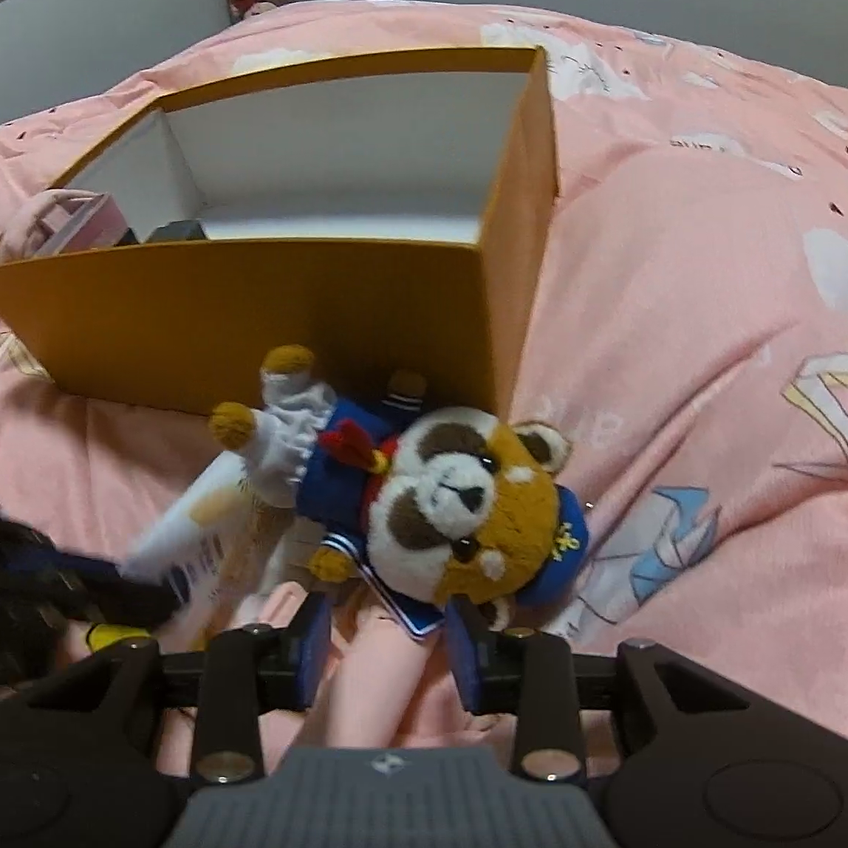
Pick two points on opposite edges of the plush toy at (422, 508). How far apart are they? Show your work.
Physical size ≈ 13.5 cm
Edge pixels: (210, 427), (578, 568)
Size in the image = √((578 - 210)² + (568 - 427)²) = 394 px
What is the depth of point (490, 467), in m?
0.177
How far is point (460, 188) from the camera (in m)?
0.349
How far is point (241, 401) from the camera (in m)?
0.261
